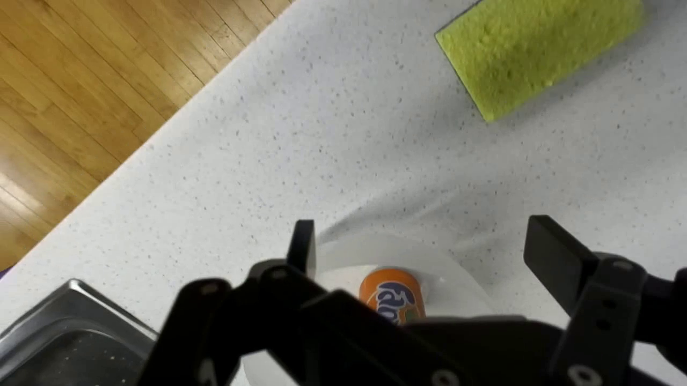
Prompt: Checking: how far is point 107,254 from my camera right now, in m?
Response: Close to 0.368 m.

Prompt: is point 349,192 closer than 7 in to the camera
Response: No

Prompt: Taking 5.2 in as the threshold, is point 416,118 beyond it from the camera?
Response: Yes

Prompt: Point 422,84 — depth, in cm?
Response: Its depth is about 28.5 cm.

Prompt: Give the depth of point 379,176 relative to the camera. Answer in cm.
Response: Its depth is about 31.9 cm.

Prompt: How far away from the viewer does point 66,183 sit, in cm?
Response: Depth: 127.6 cm.

